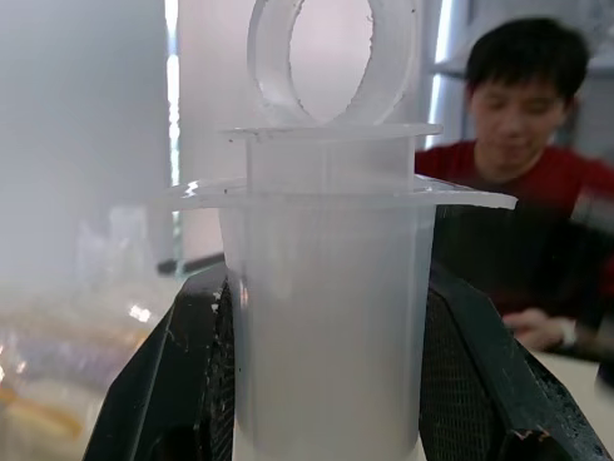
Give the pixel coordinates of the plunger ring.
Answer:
(331, 31)

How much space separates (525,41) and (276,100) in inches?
36.70

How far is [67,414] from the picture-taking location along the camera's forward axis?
1.029 ft

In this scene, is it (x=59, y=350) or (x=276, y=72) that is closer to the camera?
(x=276, y=72)

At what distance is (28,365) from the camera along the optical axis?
0.336m

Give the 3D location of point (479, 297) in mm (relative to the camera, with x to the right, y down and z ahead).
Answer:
(27, 11, 79)

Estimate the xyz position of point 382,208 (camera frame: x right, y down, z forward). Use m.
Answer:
(0.011, -0.003, 0.076)

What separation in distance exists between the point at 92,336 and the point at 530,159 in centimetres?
82.8

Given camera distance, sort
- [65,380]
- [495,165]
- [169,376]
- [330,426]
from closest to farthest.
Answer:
[169,376] → [330,426] → [65,380] → [495,165]

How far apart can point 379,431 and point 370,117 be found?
2.11 inches

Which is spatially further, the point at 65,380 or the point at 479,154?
the point at 479,154

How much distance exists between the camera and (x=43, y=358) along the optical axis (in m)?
0.344

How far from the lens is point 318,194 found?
3.01 inches

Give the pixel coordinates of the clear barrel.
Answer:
(331, 224)

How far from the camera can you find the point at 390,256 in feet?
0.255

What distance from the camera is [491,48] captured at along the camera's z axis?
0.892 m

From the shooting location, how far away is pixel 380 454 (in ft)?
0.286

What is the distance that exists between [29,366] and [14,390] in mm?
23

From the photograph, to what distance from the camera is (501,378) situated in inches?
2.51
